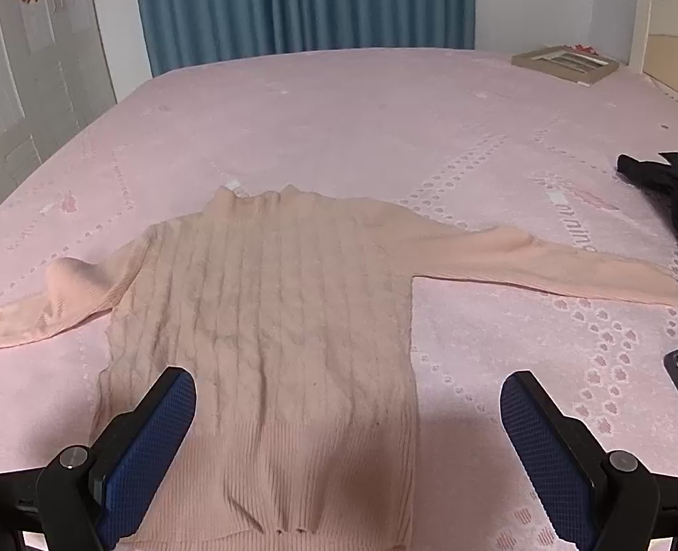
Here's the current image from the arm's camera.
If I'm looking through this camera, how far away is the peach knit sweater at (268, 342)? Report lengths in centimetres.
42 centimeters
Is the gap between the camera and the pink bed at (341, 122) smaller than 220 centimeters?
yes
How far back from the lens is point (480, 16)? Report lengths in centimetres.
183 centimeters
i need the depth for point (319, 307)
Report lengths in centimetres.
46 centimeters
